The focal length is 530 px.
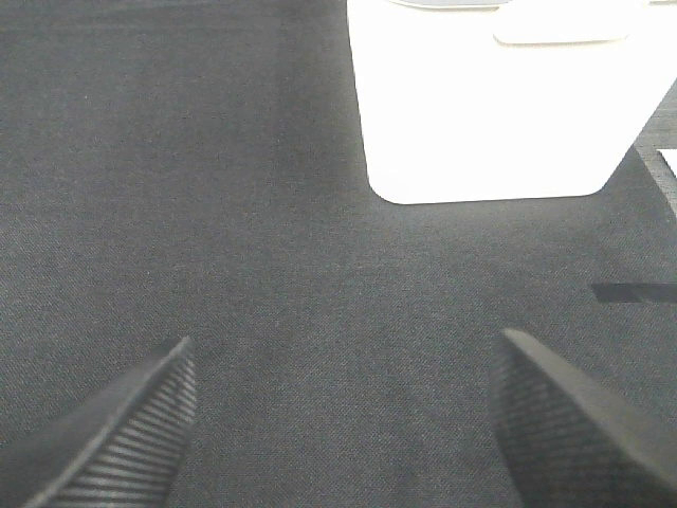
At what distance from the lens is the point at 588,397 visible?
0.288 ft

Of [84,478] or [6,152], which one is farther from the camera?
[6,152]

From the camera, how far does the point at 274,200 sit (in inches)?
18.64

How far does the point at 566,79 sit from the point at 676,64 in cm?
7.4

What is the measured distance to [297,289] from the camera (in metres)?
0.41

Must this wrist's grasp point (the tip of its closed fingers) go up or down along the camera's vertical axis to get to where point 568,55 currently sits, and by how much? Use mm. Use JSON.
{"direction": "up", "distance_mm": 149}

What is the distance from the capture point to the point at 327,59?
0.61 meters

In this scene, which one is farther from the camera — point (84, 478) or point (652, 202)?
point (652, 202)

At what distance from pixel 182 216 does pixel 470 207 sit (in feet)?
0.83

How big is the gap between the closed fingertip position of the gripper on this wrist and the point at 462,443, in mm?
256

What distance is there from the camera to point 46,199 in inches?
18.57

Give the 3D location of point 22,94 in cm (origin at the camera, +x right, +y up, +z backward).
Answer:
(-33.1, 14.8, -56.0)

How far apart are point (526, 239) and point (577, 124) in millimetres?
101

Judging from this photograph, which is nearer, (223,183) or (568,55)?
(568,55)

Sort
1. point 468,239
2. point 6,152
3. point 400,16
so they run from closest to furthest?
point 400,16, point 468,239, point 6,152

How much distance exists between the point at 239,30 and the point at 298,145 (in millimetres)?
221

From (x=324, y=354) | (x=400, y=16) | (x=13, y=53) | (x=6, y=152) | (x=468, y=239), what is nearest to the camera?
(x=400, y=16)

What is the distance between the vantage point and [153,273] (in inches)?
16.62

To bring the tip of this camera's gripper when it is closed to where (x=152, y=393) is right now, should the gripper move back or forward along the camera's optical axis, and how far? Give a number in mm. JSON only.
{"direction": "back", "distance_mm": 26}

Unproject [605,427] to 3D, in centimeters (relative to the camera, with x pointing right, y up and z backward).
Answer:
(3.9, -2.8, -7.8)

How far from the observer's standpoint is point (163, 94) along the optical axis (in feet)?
1.86

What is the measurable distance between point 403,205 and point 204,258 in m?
0.18

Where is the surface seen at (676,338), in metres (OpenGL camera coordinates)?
(0.248, -0.075, -0.392)

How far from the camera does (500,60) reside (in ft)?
1.14

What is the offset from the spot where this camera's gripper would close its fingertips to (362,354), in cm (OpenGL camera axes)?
(1.7, -5.4, -25.9)

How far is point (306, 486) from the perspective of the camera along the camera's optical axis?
325 mm

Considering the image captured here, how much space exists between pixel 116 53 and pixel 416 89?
411 millimetres
